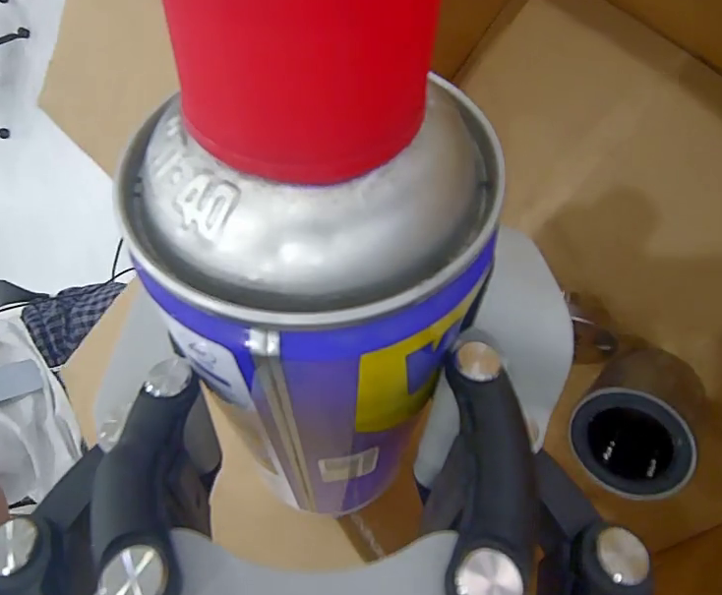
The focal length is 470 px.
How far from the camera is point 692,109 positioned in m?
0.23

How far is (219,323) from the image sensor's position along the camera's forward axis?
6.8 centimetres

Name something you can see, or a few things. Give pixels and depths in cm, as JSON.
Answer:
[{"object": "small black round-mouthed cylinder", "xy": [631, 437], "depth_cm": 22.2}]

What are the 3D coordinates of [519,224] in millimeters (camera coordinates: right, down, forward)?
(99, -46, 300)

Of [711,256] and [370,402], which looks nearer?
[370,402]

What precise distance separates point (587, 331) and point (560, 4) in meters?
0.19

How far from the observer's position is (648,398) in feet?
0.66

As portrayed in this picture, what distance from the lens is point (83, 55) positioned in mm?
237

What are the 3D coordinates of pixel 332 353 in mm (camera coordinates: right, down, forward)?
(-5, 9, 71)

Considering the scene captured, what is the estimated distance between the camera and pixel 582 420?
21.9 centimetres

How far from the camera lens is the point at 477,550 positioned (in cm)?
6.2

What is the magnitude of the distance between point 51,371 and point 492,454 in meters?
0.92

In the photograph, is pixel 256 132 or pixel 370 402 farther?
pixel 370 402

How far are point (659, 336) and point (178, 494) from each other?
268mm

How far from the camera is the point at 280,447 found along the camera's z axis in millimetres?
102

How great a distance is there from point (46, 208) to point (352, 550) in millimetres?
2541

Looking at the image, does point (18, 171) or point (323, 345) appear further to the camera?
point (18, 171)

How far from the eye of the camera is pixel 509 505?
71 mm
